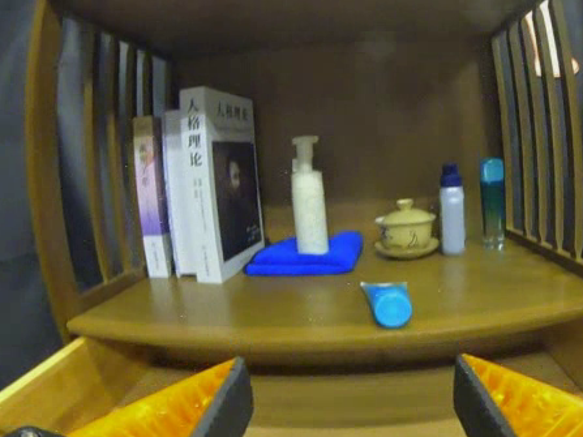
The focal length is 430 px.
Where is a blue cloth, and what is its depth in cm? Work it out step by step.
Location: (278, 260)
Endpoints: (252, 260), (360, 251)
Size in pixels = √((360 − 252)² + (260 − 251)²) = 108 px
Actual size ≈ 14.3 cm
Depth = focal length × actual size ÷ size in pixels = 430 × 14.3 ÷ 108 = 56.9 cm
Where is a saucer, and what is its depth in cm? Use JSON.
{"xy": [394, 253], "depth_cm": 56.3}
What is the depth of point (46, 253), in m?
0.330
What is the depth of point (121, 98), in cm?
51.6
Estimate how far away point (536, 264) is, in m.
0.476
